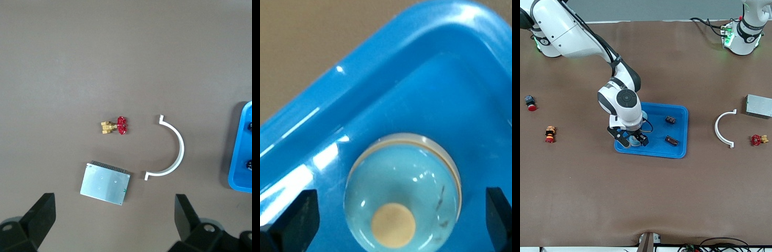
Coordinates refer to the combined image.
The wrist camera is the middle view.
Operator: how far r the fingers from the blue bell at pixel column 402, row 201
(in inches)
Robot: 1.3 in
